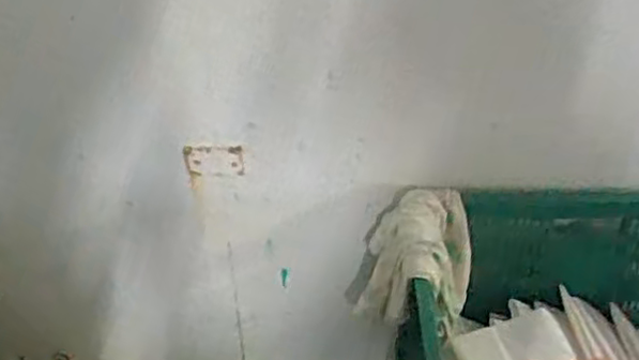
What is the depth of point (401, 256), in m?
0.948
